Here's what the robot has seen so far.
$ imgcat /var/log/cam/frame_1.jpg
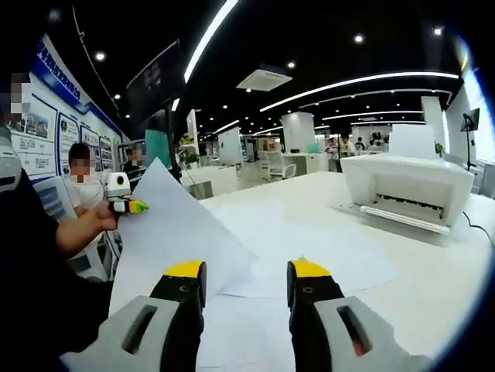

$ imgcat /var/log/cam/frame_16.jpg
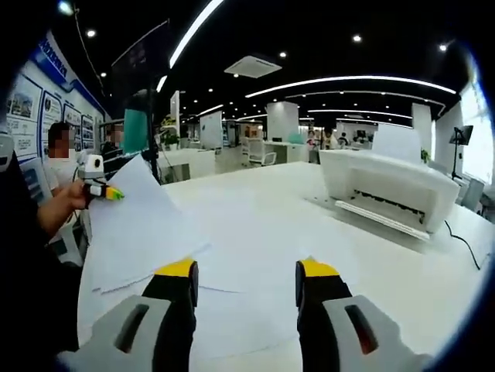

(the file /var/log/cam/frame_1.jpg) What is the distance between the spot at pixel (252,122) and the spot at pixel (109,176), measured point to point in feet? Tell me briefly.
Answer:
~17.5 feet
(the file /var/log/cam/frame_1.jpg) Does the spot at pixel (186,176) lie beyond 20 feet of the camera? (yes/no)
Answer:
No.
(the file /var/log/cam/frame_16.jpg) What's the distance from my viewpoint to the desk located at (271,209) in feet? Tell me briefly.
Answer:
Depth: 1.3 feet.
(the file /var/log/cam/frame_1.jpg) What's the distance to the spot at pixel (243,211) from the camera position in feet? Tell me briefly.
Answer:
It's roughly 1.7 feet from the lens.
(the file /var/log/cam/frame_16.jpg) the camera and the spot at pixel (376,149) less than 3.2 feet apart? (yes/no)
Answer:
Yes.
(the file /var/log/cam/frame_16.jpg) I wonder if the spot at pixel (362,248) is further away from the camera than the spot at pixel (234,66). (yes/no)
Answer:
No.
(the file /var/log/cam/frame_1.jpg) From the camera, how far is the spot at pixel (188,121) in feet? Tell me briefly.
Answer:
11.9 feet, roughly.
